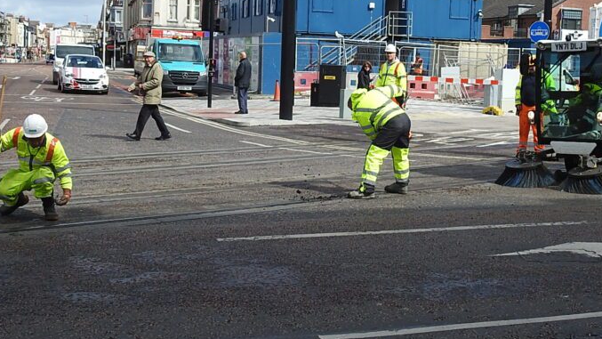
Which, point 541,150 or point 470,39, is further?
point 470,39

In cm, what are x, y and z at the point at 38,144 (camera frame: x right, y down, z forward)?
(-257, -25, 854)

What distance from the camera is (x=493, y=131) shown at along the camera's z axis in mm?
20871

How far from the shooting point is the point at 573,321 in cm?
530

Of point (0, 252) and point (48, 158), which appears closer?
point (0, 252)

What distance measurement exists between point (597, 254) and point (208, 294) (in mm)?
3434

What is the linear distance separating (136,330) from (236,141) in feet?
39.8

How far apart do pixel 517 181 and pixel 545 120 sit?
1434mm

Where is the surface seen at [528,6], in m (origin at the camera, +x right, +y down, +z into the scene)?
(19.88, -14.21, 73.13)

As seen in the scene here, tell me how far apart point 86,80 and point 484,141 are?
1878 centimetres

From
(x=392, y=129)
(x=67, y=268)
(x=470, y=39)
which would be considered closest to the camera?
(x=67, y=268)

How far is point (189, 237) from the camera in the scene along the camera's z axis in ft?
25.6

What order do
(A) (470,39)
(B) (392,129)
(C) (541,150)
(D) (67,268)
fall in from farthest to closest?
1. (A) (470,39)
2. (C) (541,150)
3. (B) (392,129)
4. (D) (67,268)

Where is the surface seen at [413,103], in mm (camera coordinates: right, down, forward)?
(3940, -2295, 29540)

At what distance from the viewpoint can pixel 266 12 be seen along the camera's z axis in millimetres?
42669

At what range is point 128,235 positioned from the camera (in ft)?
25.9

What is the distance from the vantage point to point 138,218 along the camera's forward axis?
28.9 feet

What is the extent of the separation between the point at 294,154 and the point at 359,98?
16.7 feet

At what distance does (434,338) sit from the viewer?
16.2 ft

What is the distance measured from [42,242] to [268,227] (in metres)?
2.07

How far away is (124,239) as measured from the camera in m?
7.68

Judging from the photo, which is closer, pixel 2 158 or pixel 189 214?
pixel 189 214

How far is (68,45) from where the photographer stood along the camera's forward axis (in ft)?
146
